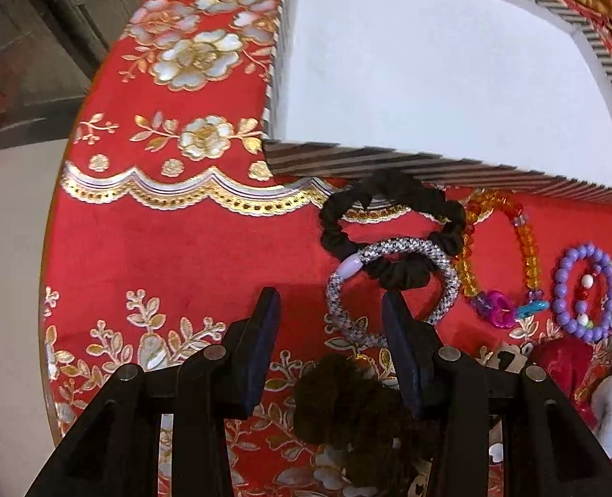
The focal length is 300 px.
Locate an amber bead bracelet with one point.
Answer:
(526,243)

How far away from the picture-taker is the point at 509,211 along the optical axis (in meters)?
0.143

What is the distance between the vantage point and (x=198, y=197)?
0.480ft

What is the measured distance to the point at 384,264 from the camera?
132mm

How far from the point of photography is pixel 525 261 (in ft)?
0.463

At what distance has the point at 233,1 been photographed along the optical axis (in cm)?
16.8

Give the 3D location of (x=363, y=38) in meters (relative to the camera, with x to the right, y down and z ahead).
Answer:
(0.036, -0.138, 0.160)

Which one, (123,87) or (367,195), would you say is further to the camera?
(123,87)

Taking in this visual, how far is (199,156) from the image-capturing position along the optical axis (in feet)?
0.490

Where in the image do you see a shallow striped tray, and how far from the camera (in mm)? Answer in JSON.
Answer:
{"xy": [358, 158], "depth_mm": 118}

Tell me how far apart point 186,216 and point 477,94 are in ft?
0.636

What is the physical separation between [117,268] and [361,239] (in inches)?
5.14

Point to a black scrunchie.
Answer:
(384, 199)

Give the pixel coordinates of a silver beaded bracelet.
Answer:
[450,277]

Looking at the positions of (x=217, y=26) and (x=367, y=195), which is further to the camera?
(x=217, y=26)

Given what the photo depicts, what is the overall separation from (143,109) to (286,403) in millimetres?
184

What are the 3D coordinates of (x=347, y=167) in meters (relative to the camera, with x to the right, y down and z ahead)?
(0.018, -0.036, 0.129)

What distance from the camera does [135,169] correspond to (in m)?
0.147

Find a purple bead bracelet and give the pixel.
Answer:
(565, 259)

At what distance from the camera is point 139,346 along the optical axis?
0.136m

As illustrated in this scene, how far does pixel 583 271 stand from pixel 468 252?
108mm
